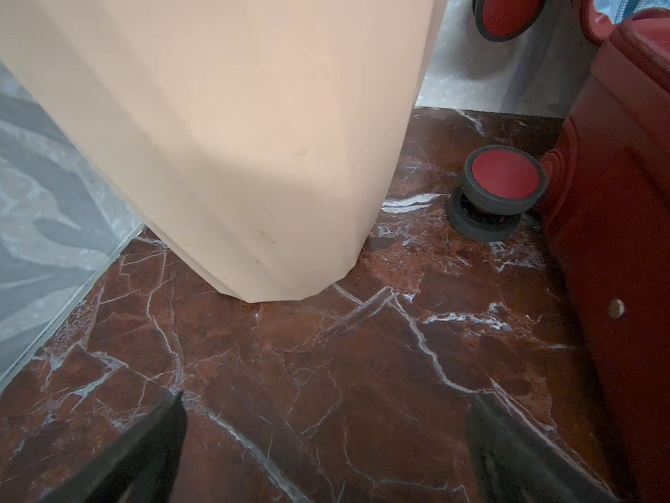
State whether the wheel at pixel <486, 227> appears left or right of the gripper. Right.
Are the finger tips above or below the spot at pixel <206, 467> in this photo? Above.
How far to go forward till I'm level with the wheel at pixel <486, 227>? 14.3 cm.
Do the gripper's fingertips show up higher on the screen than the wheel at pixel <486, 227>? No.
